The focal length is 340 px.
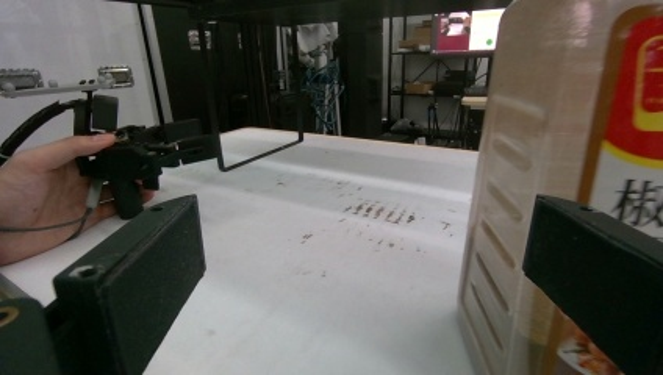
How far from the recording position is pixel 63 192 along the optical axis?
0.31m

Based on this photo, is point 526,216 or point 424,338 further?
point 424,338

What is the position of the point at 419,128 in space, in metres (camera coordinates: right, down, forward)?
(0.826, -0.543, 3.131)

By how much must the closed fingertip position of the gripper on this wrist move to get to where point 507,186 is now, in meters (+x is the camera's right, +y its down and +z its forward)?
(0.061, -0.009, 0.021)

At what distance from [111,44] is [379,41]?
1787 millimetres

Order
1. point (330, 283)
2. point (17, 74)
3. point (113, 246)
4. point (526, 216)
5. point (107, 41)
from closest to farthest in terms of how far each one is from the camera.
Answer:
point (113, 246)
point (526, 216)
point (330, 283)
point (17, 74)
point (107, 41)

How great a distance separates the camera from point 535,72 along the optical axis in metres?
0.11

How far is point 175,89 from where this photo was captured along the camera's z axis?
1935 mm

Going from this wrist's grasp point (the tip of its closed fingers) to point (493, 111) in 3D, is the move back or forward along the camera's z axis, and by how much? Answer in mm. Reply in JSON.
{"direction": "forward", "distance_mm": 34}

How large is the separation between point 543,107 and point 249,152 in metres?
0.53

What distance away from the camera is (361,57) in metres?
2.50

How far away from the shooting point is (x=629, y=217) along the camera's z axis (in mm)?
95

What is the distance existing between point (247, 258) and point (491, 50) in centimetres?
159.7

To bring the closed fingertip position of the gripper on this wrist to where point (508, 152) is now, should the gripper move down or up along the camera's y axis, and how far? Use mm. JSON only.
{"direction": "up", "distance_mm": 22}

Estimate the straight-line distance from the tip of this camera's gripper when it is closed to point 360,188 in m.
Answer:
0.31

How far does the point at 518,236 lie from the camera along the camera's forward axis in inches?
4.86

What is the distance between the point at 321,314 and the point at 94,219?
0.27 meters

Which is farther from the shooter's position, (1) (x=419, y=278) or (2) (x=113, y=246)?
(1) (x=419, y=278)

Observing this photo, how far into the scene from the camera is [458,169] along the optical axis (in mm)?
472

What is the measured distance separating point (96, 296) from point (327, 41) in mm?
2947

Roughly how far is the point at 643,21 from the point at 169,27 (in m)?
2.18

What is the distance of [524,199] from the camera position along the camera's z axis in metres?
0.12

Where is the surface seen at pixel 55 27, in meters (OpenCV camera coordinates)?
(-1.208, -0.706, 1.481)

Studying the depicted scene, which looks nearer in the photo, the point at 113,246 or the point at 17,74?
the point at 113,246

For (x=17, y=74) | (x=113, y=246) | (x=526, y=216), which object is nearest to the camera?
(x=113, y=246)

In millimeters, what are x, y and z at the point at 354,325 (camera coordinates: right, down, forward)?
(15, 85, 207)

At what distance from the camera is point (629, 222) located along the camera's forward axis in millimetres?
96
